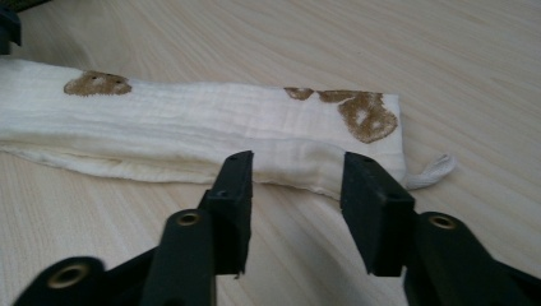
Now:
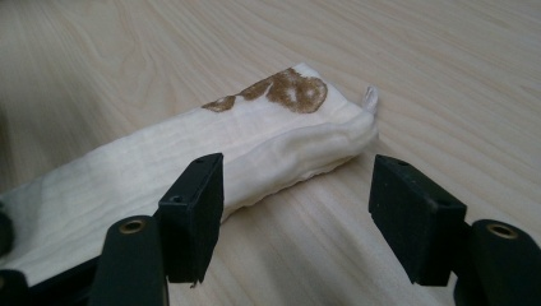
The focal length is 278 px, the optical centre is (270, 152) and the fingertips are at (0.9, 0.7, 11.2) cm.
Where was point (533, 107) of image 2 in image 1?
[502, 97]
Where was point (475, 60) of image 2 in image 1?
[449, 55]
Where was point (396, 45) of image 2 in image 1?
[375, 44]
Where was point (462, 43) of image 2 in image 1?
[438, 40]
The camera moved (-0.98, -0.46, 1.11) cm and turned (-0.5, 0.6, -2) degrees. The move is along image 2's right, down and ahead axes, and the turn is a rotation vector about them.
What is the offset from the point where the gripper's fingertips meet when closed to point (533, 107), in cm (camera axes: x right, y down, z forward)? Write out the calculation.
Same point in image 1: (502, 97)
Lens distortion: small
Corrected for the turn = (502, 97) rotated by (0.5, -0.6, 2) degrees = (499, 103)
Parallax in x = 499 - 533 = -34 px
Pixels from centre = 499 - 270 = 229 px
Depth = (focal length * move right - pixels from centre * move ahead) / parallax = (278 * (-0.98) - 229 * 1.11) / (-34) = (-272.44 - 254.19) / (-34) = -526.63 / (-34) = 15.5 cm
Right of the camera = (x - centre x) * depth / focal length = (533 - 270) * 15.5 / 278 = 14.7 cm
Down from the camera = (y - centre y) * depth / focal length = (107 - 152) * 15.5 / 278 = -2.5 cm
Offset = (right, down, depth) - fingertips = (14.7, -2.5, 15.5) - (0.9, 0.7, 11.2) = (13.8, -3.2, 4.3) cm
Between the fingers? no
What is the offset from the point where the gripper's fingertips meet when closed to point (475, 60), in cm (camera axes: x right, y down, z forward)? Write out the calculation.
Same point in image 1: (449, 55)
Lens distortion: small
Corrected for the turn = (449, 55) rotated by (0.5, -0.6, 2) degrees = (449, 59)
Parallax in x = 449 - 475 = -26 px
Pixels from centre = 449 - 270 = 179 px
Depth = (focal length * move right - pixels from centre * move ahead) / parallax = (278 * (-0.98) - 179 * 1.11) / (-26) = (-272.44 - 198.69) / (-26) = -471.13 / (-26) = 18.1 cm
Right of the camera: about 13.5 cm
Down from the camera: about -6.1 cm
Offset = (right, down, depth) - fingertips = (13.5, -6.1, 18.1) - (0.9, 0.7, 11.2) = (12.6, -6.8, 6.9) cm
Between the fingers? no
